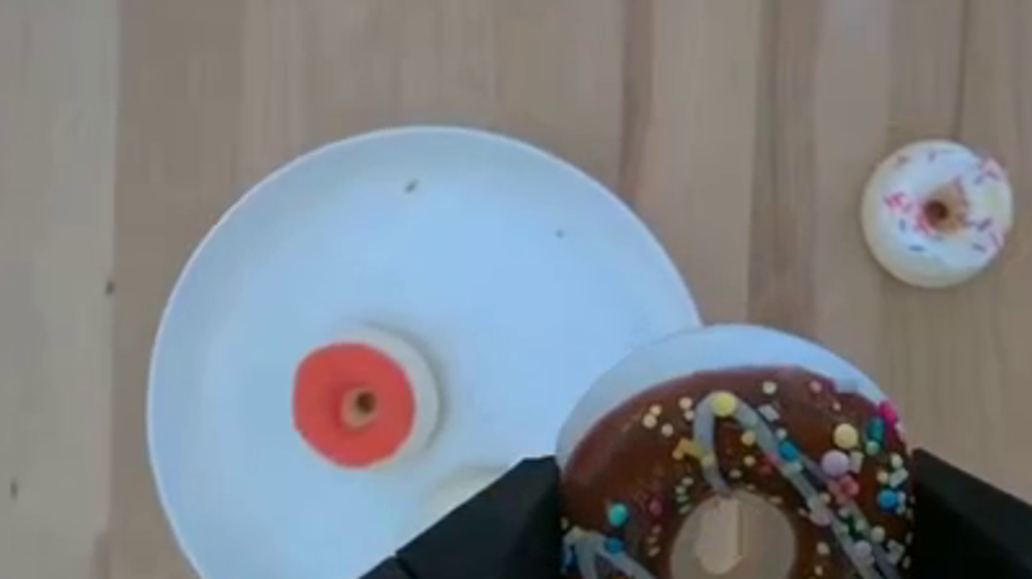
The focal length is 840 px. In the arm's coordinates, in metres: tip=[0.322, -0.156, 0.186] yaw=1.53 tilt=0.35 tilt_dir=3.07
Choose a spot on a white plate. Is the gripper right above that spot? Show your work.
White plate: at (428, 231)
Spot straight below the gripper: (715, 472)
Error right in the image ≈ -0.082 m
Error up in the image ≈ 0.053 m
Image right, in the arm's axes = (cos(yaw), sin(yaw)) = (cos(1.53), sin(1.53)) = (0.041, 0.999)
Image up, in the arm's axes = (-sin(yaw), cos(yaw)) = (-0.999, 0.041)
Move = error right × image right + error up × image up = -0.082 × (0.041, 0.999) + 0.053 × (-0.999, 0.041) = (-0.056, -0.080) m
Goal = tip + move = (0.322, -0.156) + (-0.056, -0.080) = (0.266, -0.236) m
Distance to move = √((-0.056)² + (-0.080)²) = 0.098 m
Lined up (within 0.02 m)? 0.098 ≥ 0.02, so no
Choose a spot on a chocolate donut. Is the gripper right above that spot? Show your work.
Chocolate donut: at (772, 435)
Spot straight below the gripper: (715, 472)
Error right in the image ≈ 0.004 m
Error up in the image ≈ 0.007 m
Image right, in the arm's axes = (cos(yaw), sin(yaw)) = (cos(1.53), sin(1.53)) = (0.041, 0.999)
Image up, in the arm's axes = (-sin(yaw), cos(yaw)) = (-0.999, 0.041)
Move = error right × image right + error up × image up = 0.004 × (0.041, 0.999) + 0.007 × (-0.999, 0.041) = (-0.007, 0.004) m
Goal = tip + move = (0.322, -0.156) + (-0.007, 0.004) = (0.315, -0.152) m
Distance to move = √((-0.007)² + 0.004²) = 0.008 m
Lined up (within 0.02 m)? 0.008 < 0.02, so yes
